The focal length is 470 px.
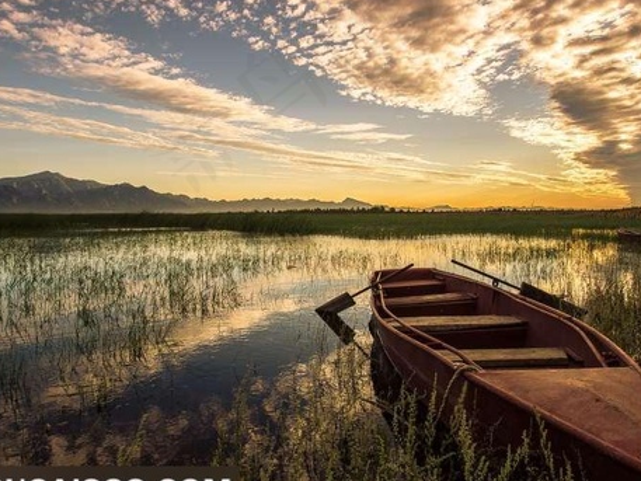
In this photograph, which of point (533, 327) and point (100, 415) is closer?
point (100, 415)

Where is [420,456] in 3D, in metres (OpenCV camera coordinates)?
(1.24, 2.68, 6.02)

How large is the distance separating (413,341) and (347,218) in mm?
58037

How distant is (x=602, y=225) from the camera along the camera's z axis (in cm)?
4676

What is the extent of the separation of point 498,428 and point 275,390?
13.1 feet

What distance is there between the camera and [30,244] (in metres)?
27.7

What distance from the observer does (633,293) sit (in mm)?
12248

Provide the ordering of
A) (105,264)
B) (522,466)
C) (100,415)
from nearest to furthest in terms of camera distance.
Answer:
1. (522,466)
2. (100,415)
3. (105,264)

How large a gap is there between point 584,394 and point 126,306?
11421mm

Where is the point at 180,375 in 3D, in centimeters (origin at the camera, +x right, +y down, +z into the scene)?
(-247, 236, 837)

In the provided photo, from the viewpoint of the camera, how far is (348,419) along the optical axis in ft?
21.5

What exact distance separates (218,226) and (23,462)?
43309mm

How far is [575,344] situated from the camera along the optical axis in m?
6.52

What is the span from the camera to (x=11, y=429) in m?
6.33

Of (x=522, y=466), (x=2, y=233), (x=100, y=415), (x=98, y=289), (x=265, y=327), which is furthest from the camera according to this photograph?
(x=2, y=233)

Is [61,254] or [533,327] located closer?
[533,327]

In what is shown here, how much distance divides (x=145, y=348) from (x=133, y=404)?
2.69 meters

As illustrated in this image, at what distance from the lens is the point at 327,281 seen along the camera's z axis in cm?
1698

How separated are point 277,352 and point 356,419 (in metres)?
3.48

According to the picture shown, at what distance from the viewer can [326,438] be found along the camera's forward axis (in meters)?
5.81

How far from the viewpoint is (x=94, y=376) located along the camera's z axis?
821 cm

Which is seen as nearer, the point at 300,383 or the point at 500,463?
the point at 500,463

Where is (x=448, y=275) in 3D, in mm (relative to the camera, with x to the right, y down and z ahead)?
(3359, 915, 12485)
